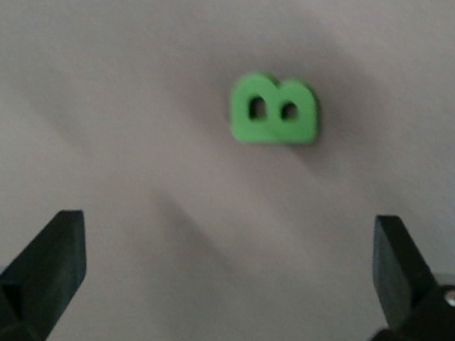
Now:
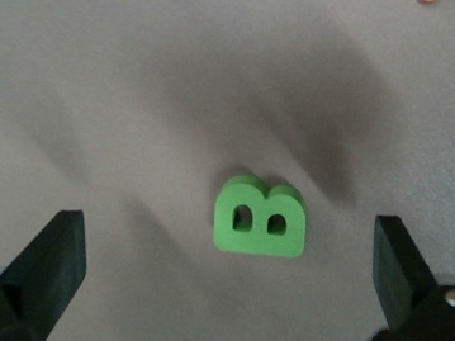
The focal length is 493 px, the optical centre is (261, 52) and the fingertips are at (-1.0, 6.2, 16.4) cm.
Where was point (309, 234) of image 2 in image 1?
[321, 122]
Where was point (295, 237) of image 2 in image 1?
[308, 123]
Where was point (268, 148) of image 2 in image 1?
[277, 46]
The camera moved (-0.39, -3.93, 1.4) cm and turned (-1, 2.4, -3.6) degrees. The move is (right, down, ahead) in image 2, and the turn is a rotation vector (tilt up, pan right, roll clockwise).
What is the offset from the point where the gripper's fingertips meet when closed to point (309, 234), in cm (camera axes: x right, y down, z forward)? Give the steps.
Same point in image 1: (321, 122)
Lens distortion: small
Corrected for the turn = (321, 122) rotated by (1, -2.4, 3.6) degrees = (296, 116)
Disparity in y = 116 - 234 = -118 px
Pixels from centre = 116 - 52 = 64 px
Depth = (focal length * move down - pixels from centre * move ahead) / disparity = (493 * (-3.93) - 64 * 1.4) / (-118) = (-1937.49 - 89.6) / (-118) = -2027.09 / (-118) = 17.2 cm
Right of the camera = (x - centre x) * depth / focal length = (309 - 261) * 17.2 / 493 = 1.7 cm
Down from the camera = (y - centre y) * depth / focal length = (234 - 52) * 17.2 / 493 = 6.3 cm
Offset = (right, down, depth) - fingertips = (1.7, 6.3, 17.2) - (-1.0, 6.2, 16.4) = (2.7, 0.1, 0.8) cm
Between the fingers? maybe
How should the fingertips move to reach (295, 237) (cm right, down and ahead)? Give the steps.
Same point in image 1: (308, 123)
Lens distortion: small
Corrected for the turn = (308, 123) rotated by (1, -2.4, 3.6) degrees = (283, 116)
Disparity in y = 116 - 237 = -121 px
Pixels from centre = 116 - 52 = 64 px
Depth = (focal length * move down - pixels from centre * move ahead) / disparity = (493 * (-3.93) - 64 * 1.4) / (-121) = (-1937.49 - 89.6) / (-121) = -2027.09 / (-121) = 16.8 cm
Right of the camera = (x - centre x) * depth / focal length = (295 - 261) * 16.8 / 493 = 1.2 cm
Down from the camera = (y - centre y) * depth / focal length = (237 - 52) * 16.8 / 493 = 6.3 cm
Offset = (right, down, depth) - fingertips = (1.2, 6.3, 16.8) - (-1.0, 6.2, 16.4) = (2.2, 0.1, 0.4) cm
Between the fingers? maybe
